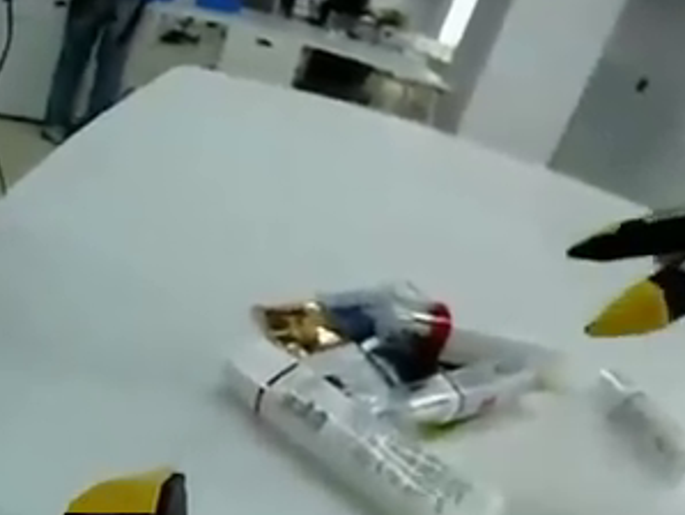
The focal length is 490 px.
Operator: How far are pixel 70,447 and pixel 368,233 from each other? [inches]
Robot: 15.7 in.
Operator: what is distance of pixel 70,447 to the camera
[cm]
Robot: 22.3 cm.
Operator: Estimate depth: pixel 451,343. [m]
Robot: 0.360 m.
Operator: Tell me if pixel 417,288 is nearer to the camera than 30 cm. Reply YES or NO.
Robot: NO.
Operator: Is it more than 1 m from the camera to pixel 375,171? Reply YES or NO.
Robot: NO.
